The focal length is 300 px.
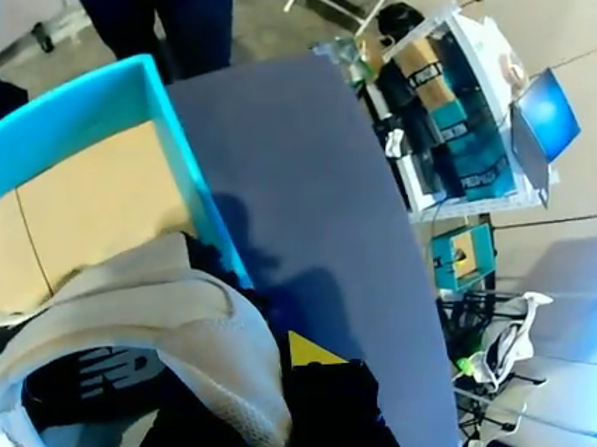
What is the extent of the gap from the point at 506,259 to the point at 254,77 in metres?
1.904

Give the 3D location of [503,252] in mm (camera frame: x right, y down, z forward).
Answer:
(1352, 186, 1588)

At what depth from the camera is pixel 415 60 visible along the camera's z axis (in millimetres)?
1005

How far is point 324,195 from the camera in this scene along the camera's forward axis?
1.386ft

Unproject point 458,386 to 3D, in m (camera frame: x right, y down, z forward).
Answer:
(0.941, 0.914, 1.320)

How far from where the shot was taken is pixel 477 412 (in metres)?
1.268

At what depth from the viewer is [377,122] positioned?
51.47 inches

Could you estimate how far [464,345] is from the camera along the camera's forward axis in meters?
1.294

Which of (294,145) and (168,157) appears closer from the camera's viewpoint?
(168,157)

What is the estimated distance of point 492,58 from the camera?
836mm

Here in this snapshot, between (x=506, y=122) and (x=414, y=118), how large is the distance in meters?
0.454

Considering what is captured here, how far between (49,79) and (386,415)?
165.2 centimetres

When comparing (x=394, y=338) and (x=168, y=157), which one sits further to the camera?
(x=394, y=338)

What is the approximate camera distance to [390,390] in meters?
0.444

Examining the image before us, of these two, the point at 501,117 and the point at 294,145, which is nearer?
the point at 294,145

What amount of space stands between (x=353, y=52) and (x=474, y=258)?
1379mm

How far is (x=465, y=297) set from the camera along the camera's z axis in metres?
1.568

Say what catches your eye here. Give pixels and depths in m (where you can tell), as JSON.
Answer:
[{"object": "shoebox", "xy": [28, 142], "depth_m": 0.197}, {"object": "shoe", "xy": [126, 317]}]
